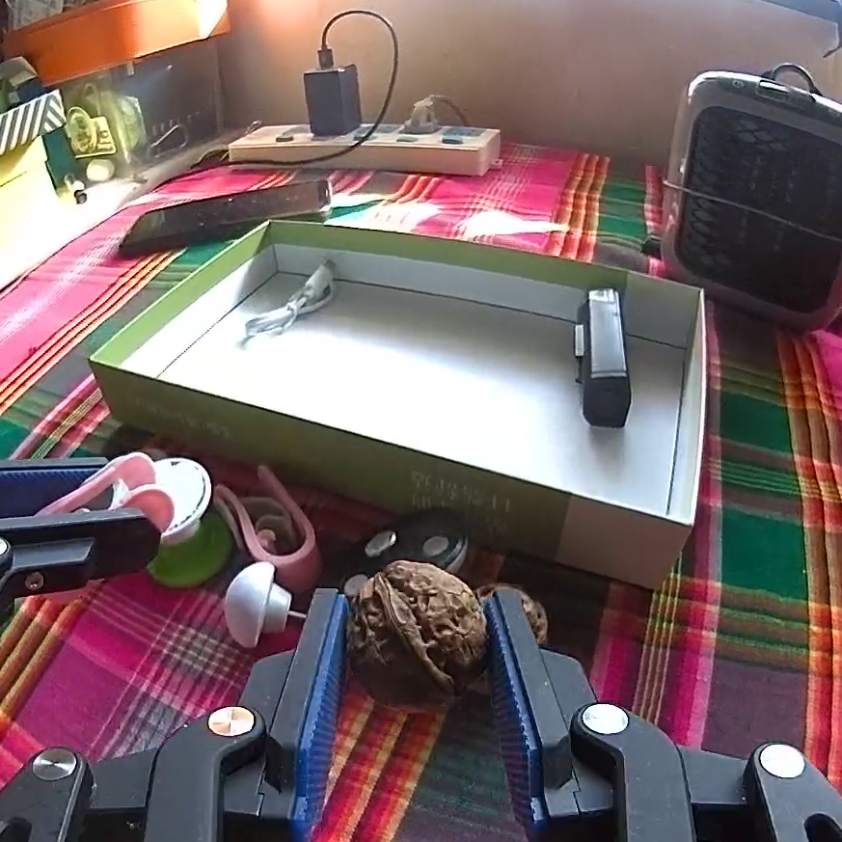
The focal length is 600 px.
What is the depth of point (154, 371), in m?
0.266
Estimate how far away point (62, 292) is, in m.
0.361
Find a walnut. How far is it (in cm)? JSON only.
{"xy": [415, 632], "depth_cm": 10.5}
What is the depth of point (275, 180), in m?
0.481
